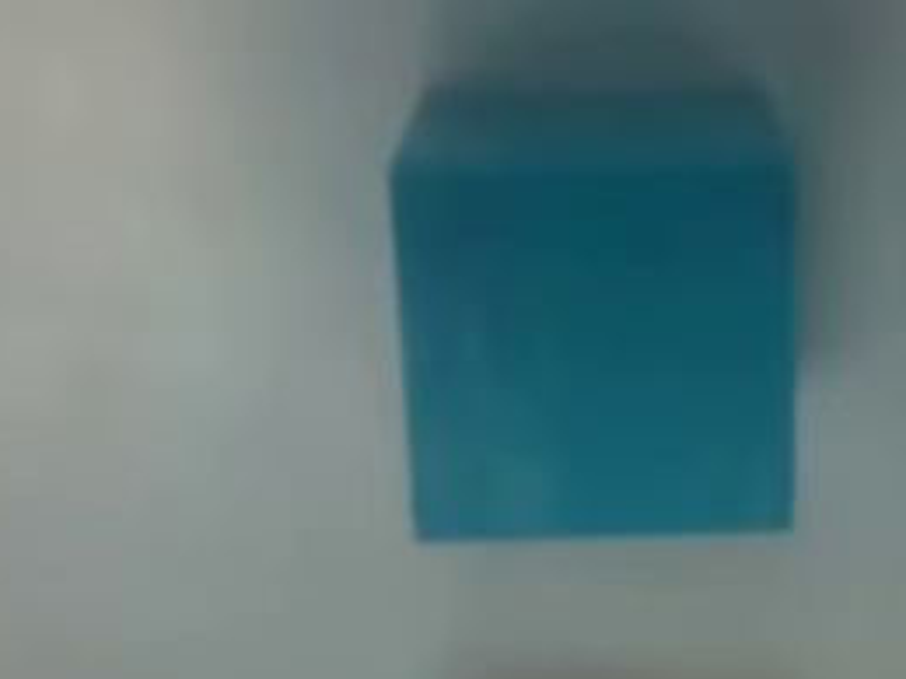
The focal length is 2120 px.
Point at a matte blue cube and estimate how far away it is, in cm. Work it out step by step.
Location: (596, 243)
Endpoints: (400, 315), (795, 315)
Size in the image = 795 − 400 = 395 px
True size ≈ 4.0 cm
Depth = focal length × true size ÷ size in the image = 2120 × 4.0 ÷ 395 = 21.5 cm
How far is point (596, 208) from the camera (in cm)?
21.4
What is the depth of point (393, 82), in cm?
25.0
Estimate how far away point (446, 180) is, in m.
0.212
